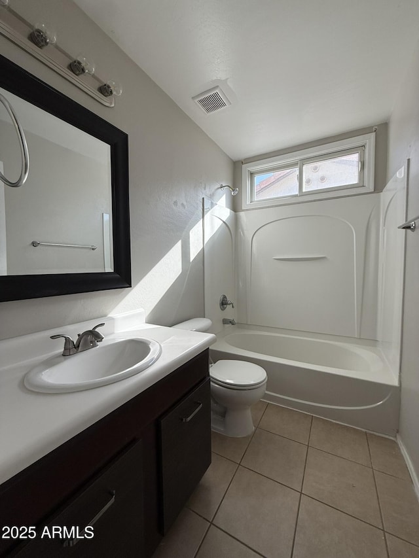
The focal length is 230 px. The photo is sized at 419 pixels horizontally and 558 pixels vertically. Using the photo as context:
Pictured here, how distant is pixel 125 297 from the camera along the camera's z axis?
4.54 ft

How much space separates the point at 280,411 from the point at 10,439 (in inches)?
73.8

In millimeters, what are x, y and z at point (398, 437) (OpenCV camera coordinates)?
(1285, 1082, 1548)

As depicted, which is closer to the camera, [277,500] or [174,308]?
[277,500]

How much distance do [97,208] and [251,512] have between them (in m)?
1.72

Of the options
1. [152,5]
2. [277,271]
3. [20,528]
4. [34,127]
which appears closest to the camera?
[20,528]

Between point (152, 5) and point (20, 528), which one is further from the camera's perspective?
point (152, 5)

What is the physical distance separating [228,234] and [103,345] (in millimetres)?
1944

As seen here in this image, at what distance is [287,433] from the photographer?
1.64 m

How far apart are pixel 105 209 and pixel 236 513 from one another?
1.68 m

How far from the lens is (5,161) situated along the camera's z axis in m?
0.86

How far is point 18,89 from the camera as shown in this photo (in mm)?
908

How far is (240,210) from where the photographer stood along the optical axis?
2855 millimetres

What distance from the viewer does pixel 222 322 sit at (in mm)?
2541

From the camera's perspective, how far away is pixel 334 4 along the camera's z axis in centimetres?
115

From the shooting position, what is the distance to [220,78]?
5.20 feet

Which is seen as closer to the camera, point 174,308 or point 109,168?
point 109,168

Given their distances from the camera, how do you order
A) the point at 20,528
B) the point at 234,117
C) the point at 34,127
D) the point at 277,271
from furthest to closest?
the point at 277,271 → the point at 234,117 → the point at 34,127 → the point at 20,528

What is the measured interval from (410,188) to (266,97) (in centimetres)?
121

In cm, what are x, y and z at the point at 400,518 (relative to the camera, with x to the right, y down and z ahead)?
(91, 114, 108)

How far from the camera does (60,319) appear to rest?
41.8 inches

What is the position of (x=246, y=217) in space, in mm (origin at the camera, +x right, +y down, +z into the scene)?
(454, -755, 2791)

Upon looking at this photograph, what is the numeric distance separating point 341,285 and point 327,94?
5.42 feet
